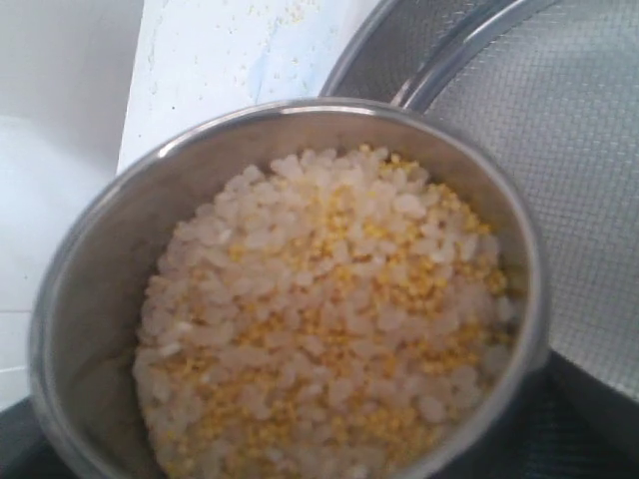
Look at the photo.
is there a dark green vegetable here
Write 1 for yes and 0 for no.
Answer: 0
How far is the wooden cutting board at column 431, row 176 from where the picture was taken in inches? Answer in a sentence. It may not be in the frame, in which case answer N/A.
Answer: N/A
Range to point column 146, row 35 in inches? Answer in a sentence.
Answer: The distance between the camera and point column 146, row 35 comes out to 16.1 inches.
What's the distance from my viewpoint to point column 393, row 382 in inches? Answer in a sentence.
Answer: The camera sees point column 393, row 382 at a depth of 3.1 inches.
Is the grains at column 329, row 319 more than 8 inches from where the picture was taken? Write 1 for yes and 0 for no. It may not be in the frame, in which case answer N/A.
Answer: 0
